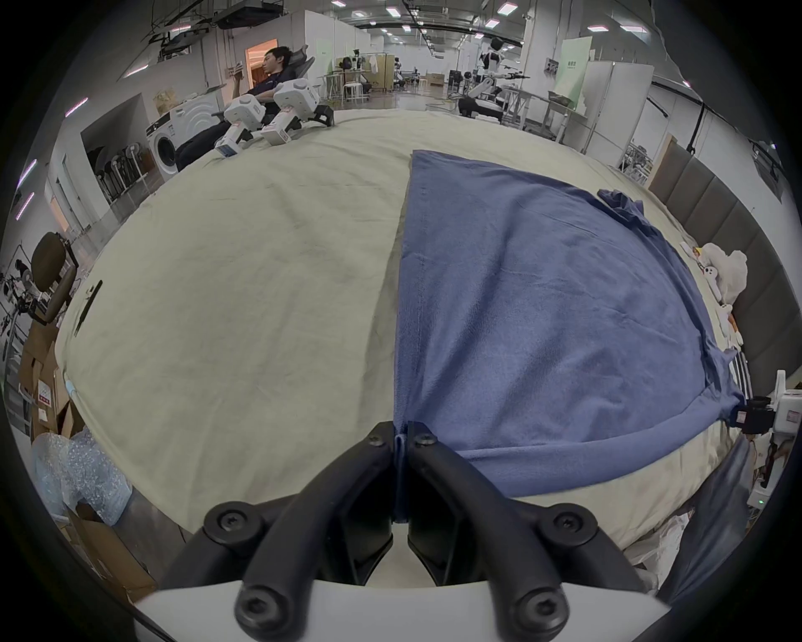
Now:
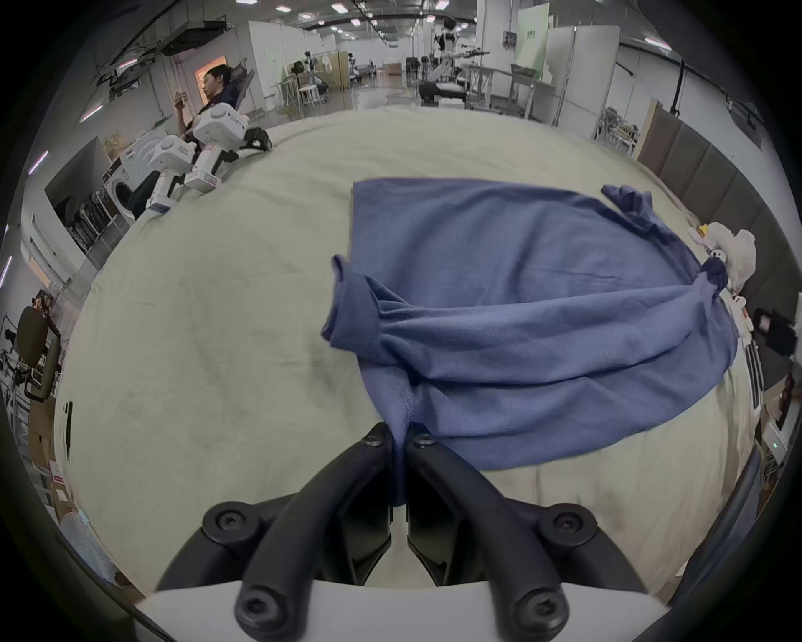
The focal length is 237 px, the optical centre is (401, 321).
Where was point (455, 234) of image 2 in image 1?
[479, 186]
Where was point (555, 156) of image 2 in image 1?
[565, 166]
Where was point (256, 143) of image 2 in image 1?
[323, 117]
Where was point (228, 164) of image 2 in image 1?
[293, 130]
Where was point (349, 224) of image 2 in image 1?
[409, 171]
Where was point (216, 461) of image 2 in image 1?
[292, 270]
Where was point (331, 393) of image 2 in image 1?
[397, 235]
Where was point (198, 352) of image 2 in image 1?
[289, 217]
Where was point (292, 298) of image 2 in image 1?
[371, 196]
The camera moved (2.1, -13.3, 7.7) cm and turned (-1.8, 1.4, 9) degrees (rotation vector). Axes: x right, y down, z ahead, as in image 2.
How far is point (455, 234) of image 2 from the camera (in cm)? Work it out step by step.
In image 1: (479, 186)
Lens distortion: too large to triangulate
Estimated depth ≈ 20.4 cm
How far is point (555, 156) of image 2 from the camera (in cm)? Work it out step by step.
In image 1: (565, 166)
Lens distortion: too large to triangulate
Estimated depth ≈ 36.4 cm
